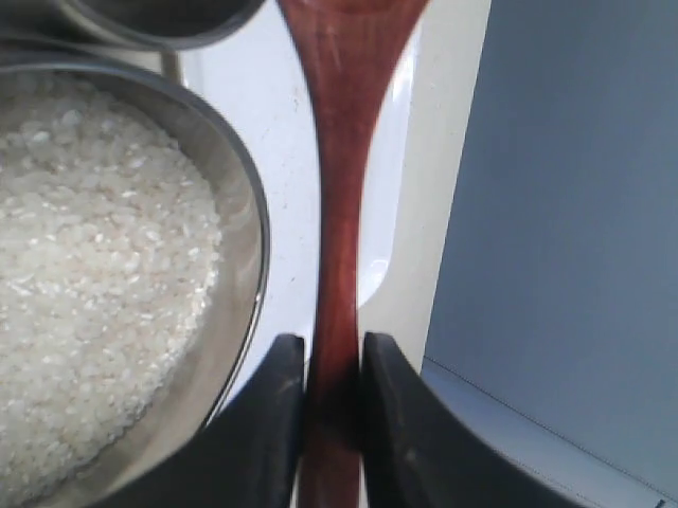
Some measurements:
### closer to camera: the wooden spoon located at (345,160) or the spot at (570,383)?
The wooden spoon located at (345,160) is the nearer one.

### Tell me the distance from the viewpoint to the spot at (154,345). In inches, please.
6.7 inches.

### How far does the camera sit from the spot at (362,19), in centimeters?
That's 9.7 centimeters.

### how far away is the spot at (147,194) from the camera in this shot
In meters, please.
0.149 meters.

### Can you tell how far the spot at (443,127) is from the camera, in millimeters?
I'd estimate 444 millimeters.

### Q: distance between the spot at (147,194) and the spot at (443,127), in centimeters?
Roughly 33.7 centimeters.

